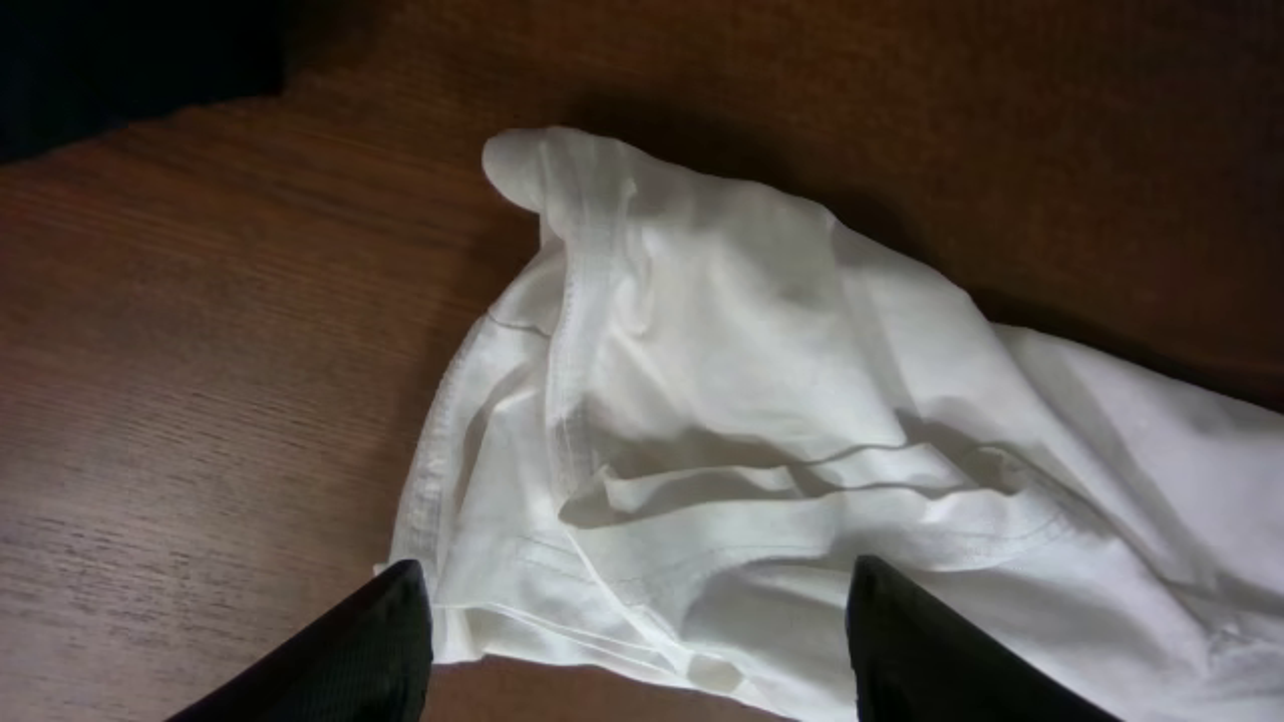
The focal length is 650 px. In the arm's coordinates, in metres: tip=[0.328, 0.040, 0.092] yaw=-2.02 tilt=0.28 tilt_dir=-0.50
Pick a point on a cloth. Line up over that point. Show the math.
Cloth: at (743, 410)
Going straight down, the gripper lands at: (637, 428)
Gap right in the picture ≈ 0.030 m
Gap up in the picture ≈ 0.005 m
Picture right, in the arm's axes = (cos(yaw), sin(yaw)) = (cos(-2.02), sin(-2.02)) = (-0.434, -0.901)
Picture up, in the arm's axes = (-sin(yaw), cos(yaw)) = (0.901, -0.434)
Move = gap right · picture right + gap up · picture up = 0.030 · (-0.434, -0.901) + 0.005 · (0.901, -0.434) = (-0.009, -0.029) m
Target = tip + move = (0.328, 0.040) + (-0.009, -0.029) = (0.319, 0.011) m
Length of the move = √((-0.009)² + (-0.029)²) = 0.030 m
Lined up already (within 0.02 m)? 0.030 ≥ 0.02, so no
